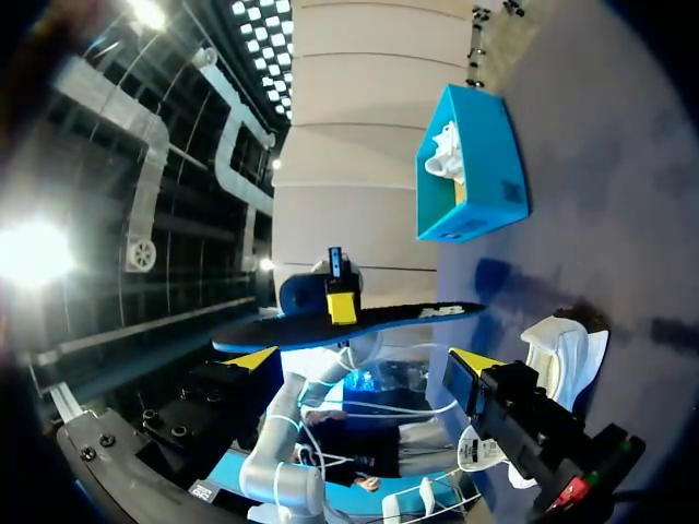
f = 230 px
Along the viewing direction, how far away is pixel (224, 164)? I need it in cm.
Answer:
roughly 378 cm
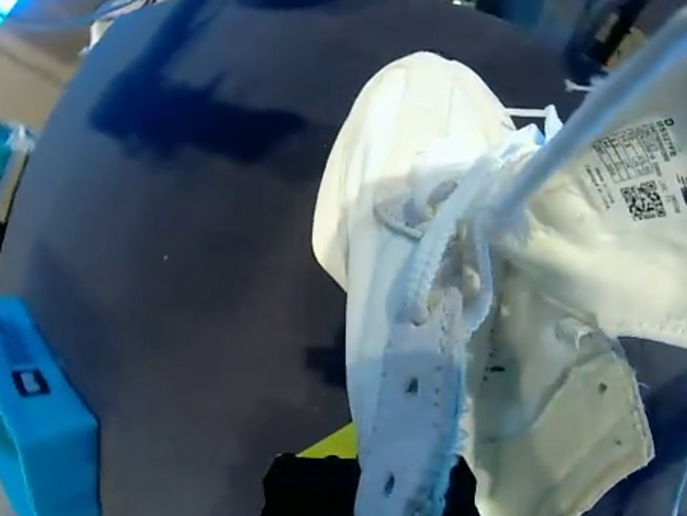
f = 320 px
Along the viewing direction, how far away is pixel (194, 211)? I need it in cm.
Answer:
roughly 29 cm
